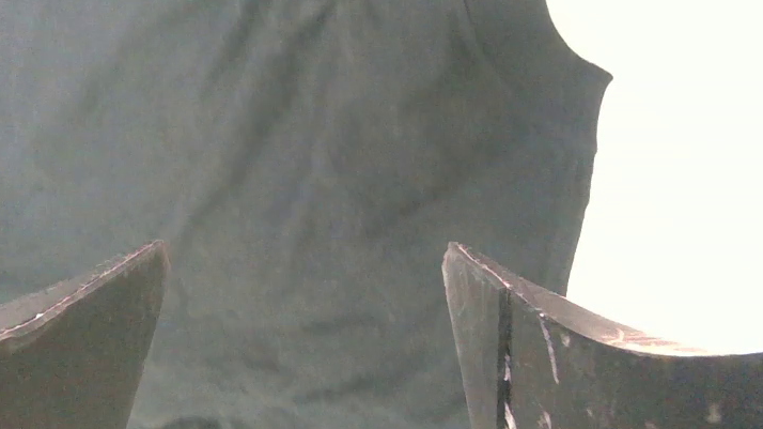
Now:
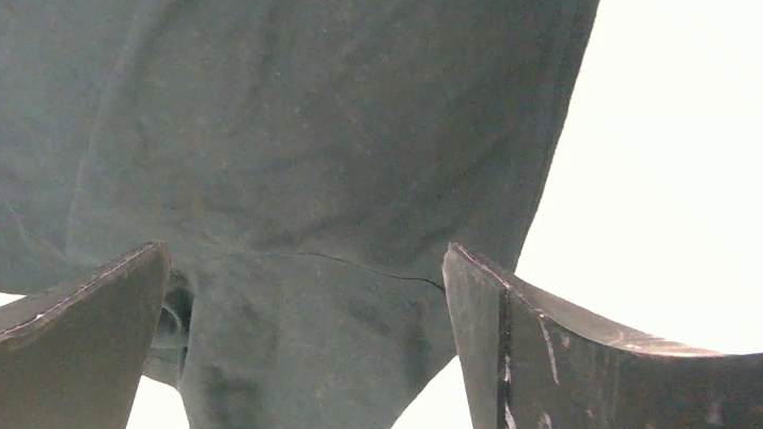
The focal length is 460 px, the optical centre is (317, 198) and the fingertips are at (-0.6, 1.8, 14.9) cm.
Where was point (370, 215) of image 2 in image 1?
[406, 376]
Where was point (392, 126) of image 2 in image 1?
[423, 303]
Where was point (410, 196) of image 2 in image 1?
[444, 362]
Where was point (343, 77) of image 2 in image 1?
[377, 262]
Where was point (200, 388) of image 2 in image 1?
out of view
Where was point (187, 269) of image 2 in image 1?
[224, 421]
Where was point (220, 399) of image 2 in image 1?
out of view
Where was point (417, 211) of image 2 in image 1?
[449, 377]
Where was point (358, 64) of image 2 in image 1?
[391, 253]
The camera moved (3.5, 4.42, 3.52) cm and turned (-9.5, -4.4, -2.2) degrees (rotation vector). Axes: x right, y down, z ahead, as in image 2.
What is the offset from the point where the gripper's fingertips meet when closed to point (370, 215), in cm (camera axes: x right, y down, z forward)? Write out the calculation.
Match in image 1: (406, 376)
Lens distortion: small
Corrected for the turn = (406, 376) rotated by (9.5, 4.4, 2.2) degrees = (433, 299)
Shift in y = 299 - 215 = 84 px
Pixels from centre = 299 - 198 = 101 px
Depth = (focal length * move down - pixels from centre * move ahead) / shift = (460 * 4.42 - 101 * 3.52) / 84 = (2033.2 - 355.52) / 84 = 1677.68 / 84 = 20.0 cm
Right of the camera = (x - centre x) * depth / focal length = (370 - 317) * 20.0 / 460 = 2.3 cm
Down from the camera = (y - centre y) * depth / focal length = (215 - 198) * 20.0 / 460 = 0.7 cm
From the fingertips = (right, down, depth) - fingertips = (2.3, 0.7, 20.0) - (-0.6, 1.8, 14.9) = (2.9, -1.1, 5.1) cm
Between the fingers? no
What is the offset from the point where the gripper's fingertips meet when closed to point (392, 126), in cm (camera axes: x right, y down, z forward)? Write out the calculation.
Match in image 1: (423, 303)
Lens distortion: small
Corrected for the turn = (423, 303) rotated by (9.5, 4.4, 2.2) degrees = (455, 231)
Shift in y = 231 - 126 = 105 px
Pixels from centre = 231 - 198 = 33 px
Depth = (focal length * move down - pixels from centre * move ahead) / shift = (460 * 4.42 - 33 * 3.52) / 105 = (2033.2 - 116.16) / 105 = 1917.04 / 105 = 18.3 cm
Right of the camera = (x - centre x) * depth / focal length = (392 - 317) * 18.3 / 460 = 3.0 cm
Down from the camera = (y - centre y) * depth / focal length = (126 - 198) * 18.3 / 460 = -2.9 cm
From the fingertips = (right, down, depth) - fingertips = (3.0, -2.9, 18.3) - (-0.6, 1.8, 14.9) = (3.6, -4.7, 3.4) cm
Between the fingers? no
